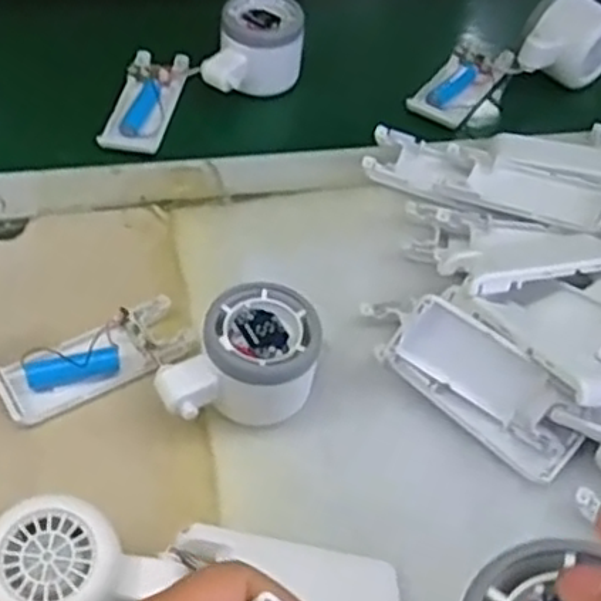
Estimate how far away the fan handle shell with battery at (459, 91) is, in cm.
62.3
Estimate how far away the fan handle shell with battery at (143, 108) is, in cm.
59.2
